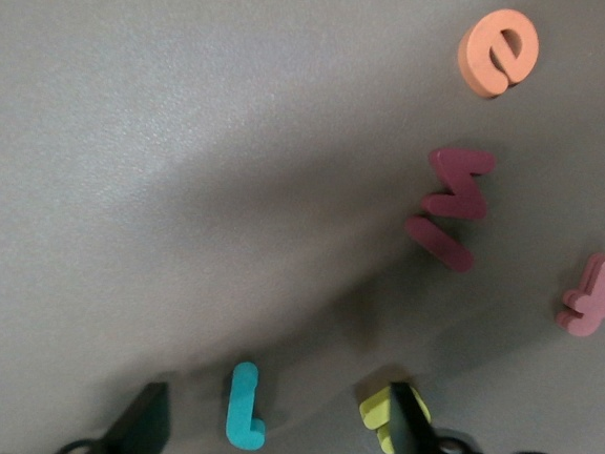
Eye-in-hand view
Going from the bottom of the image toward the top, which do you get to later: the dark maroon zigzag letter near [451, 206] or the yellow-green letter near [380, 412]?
The dark maroon zigzag letter.

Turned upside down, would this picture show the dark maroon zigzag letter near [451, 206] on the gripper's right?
No.

